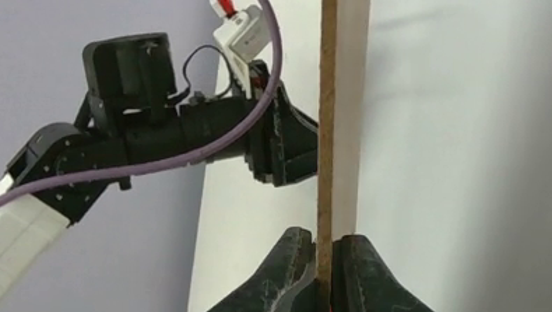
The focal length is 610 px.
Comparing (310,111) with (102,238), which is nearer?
(310,111)

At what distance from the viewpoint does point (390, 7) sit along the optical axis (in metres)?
0.61

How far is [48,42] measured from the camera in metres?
0.86

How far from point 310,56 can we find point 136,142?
28.3 cm

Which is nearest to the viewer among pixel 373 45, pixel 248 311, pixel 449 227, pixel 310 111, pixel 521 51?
pixel 248 311

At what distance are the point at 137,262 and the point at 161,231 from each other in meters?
0.06

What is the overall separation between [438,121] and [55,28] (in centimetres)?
57.1

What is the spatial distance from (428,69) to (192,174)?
517 mm

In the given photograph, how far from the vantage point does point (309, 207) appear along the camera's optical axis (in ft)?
2.25

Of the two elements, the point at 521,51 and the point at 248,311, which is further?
the point at 521,51

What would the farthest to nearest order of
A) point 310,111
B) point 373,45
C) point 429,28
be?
point 310,111 → point 373,45 → point 429,28

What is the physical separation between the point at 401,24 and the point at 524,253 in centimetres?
26.2

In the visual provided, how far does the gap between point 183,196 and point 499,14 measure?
611 mm

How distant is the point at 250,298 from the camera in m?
0.10

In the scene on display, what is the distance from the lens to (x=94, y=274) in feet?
2.97

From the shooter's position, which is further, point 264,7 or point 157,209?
point 157,209

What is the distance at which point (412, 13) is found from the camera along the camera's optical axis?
57.9 centimetres

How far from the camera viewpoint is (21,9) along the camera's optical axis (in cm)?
84.0

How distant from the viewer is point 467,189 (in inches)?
19.40

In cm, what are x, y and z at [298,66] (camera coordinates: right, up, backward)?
(2.9, 10.9, -74.5)

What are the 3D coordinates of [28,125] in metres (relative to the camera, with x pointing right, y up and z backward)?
(-0.329, 0.041, -0.850)

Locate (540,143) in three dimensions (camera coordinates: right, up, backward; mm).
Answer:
(199, 10, -438)

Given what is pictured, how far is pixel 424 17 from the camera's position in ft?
1.85
